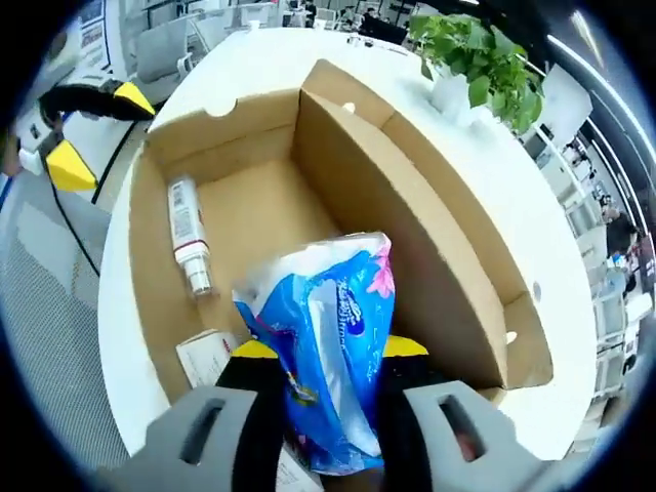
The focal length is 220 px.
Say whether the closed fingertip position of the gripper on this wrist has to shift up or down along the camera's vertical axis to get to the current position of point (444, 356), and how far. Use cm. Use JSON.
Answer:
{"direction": "down", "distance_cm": 2.5}

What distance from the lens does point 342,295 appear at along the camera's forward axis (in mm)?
76

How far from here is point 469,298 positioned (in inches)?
3.93

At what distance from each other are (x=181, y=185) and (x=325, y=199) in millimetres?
142

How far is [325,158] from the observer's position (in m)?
0.177

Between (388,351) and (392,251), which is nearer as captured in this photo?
(388,351)

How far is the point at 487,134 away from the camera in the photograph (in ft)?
1.471

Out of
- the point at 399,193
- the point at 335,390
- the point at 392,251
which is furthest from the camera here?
the point at 392,251

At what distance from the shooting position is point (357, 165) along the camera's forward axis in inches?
5.71

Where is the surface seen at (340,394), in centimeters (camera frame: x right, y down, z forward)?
(0.4, 5.4, 6.3)

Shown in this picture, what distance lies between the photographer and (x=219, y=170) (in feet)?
0.646

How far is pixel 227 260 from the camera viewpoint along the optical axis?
0.565 feet

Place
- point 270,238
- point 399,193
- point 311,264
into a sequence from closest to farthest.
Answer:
point 311,264
point 399,193
point 270,238

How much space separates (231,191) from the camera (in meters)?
0.204

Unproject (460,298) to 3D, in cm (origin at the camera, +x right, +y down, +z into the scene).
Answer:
(7.5, 3.2, 10.3)

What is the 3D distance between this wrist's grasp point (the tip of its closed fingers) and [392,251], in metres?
0.061

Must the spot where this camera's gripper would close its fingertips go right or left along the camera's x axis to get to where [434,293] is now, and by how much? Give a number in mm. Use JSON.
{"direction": "right", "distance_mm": 54}

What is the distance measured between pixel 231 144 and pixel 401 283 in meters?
0.193

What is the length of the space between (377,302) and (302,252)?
37 mm

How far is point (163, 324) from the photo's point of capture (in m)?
0.086

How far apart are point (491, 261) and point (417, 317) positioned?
0.141 metres

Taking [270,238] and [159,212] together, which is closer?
[159,212]

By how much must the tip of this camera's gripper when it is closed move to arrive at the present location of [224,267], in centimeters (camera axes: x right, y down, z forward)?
(-10.0, -3.4, 4.2)

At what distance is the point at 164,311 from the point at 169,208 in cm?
10.4

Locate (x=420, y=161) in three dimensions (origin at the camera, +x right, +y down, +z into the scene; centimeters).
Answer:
(11.7, -10.3, 24.4)

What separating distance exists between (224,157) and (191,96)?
0.285m

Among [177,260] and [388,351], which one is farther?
[177,260]
